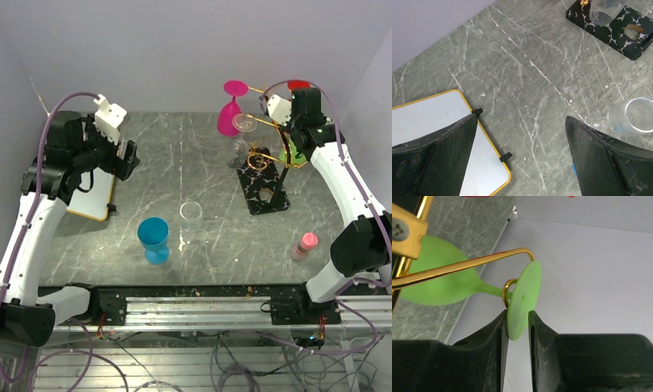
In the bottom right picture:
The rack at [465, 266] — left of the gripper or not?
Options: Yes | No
Yes
